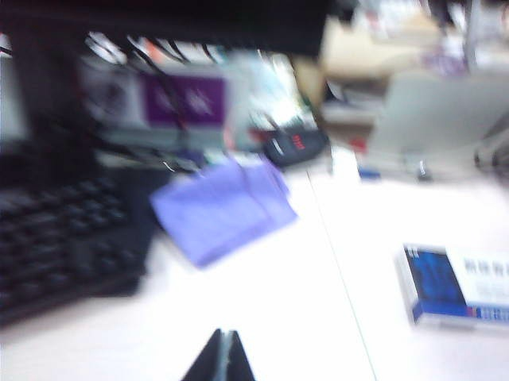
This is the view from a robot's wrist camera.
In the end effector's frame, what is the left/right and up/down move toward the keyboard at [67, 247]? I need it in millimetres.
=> Left 192 millimetres; down 151 millimetres
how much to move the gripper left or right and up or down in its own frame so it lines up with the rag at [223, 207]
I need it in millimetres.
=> Left 44 millimetres; down 166 millimetres
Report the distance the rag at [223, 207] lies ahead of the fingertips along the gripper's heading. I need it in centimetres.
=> 33.5 centimetres
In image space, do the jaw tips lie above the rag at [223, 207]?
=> No
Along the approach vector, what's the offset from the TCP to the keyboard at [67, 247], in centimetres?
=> 23.1 centimetres
